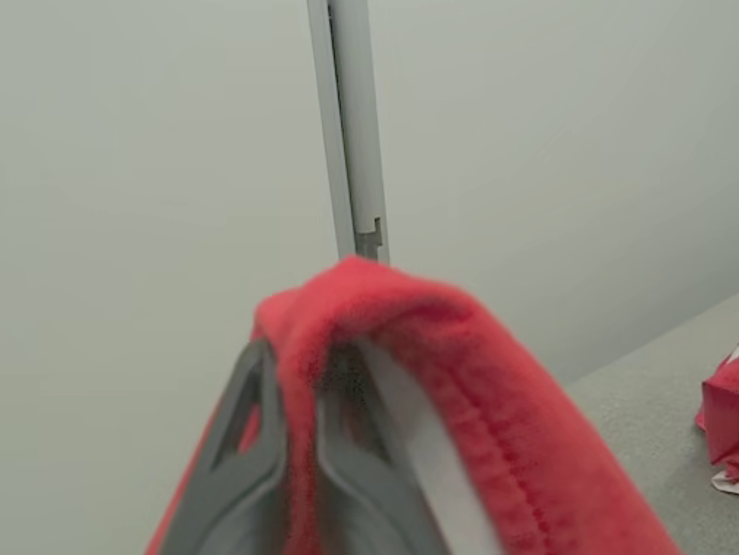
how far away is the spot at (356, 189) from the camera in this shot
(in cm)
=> 83.3 centimetres.
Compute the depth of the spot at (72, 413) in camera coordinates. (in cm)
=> 63.7 centimetres.
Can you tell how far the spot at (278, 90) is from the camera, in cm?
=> 73.2 centimetres.
